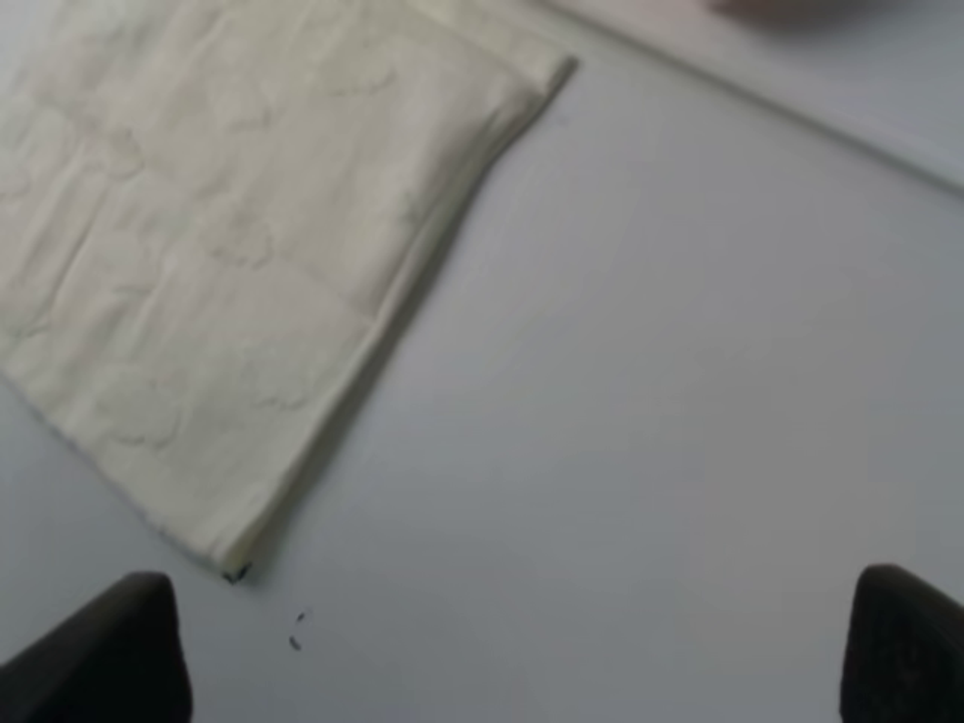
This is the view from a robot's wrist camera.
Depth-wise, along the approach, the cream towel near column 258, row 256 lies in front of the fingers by 10.3 inches.
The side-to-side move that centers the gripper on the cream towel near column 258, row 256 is 3.4 inches left.
